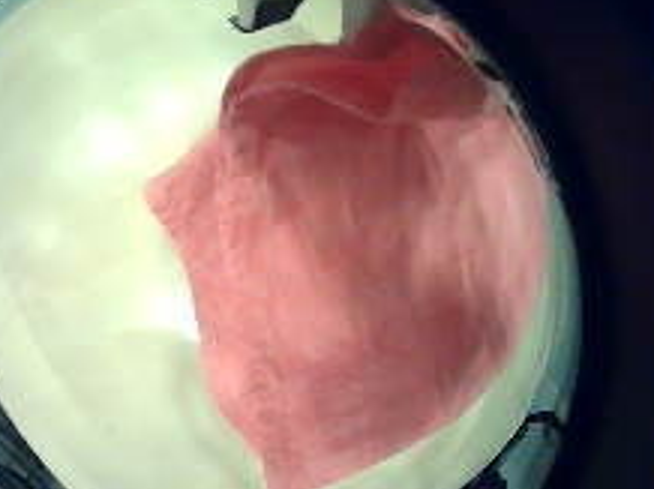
depth of the spot at (127, 154)
Answer:
~7 cm
For this image, determine the depth of the spot at (136, 124).
Answer:
~8 cm
distance from camera to the spot at (196, 346)?
Answer:
~8 cm
please estimate depth for the spot at (109, 268)
Answer:
~7 cm
Depth to the spot at (121, 421), please.
Answer:
~6 cm
Please estimate how far the spot at (106, 283) lies from the spot at (70, 442).
Answer:
~15 cm
How far from the camera would you say the spot at (70, 442) is?
Answer:
~4 cm
